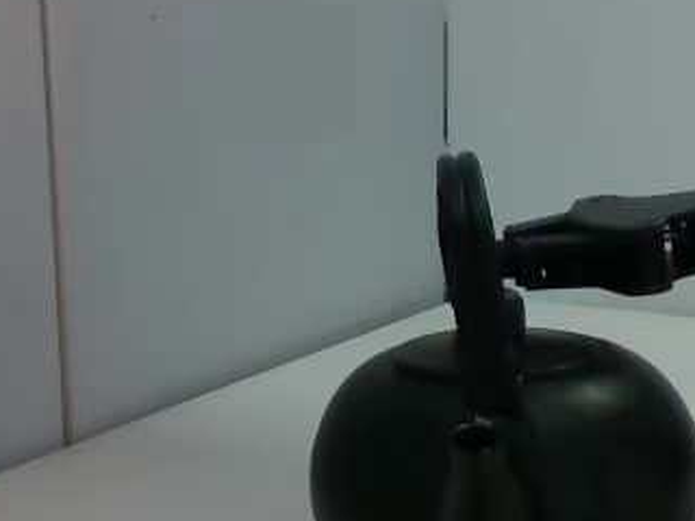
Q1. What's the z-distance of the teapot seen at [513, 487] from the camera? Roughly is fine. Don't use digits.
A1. Forty centimetres.

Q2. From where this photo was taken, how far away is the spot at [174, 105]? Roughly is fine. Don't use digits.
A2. Seventy centimetres.

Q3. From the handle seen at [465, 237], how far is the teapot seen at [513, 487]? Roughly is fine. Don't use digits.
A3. Eight centimetres.

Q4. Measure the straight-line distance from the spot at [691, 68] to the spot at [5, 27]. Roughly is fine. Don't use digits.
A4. Forty-seven centimetres.

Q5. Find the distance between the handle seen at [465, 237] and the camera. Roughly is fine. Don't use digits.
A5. Forty centimetres.

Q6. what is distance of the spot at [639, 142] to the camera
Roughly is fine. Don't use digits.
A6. Ninety centimetres.

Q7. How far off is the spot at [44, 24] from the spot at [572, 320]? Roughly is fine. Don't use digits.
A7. Forty-three centimetres.

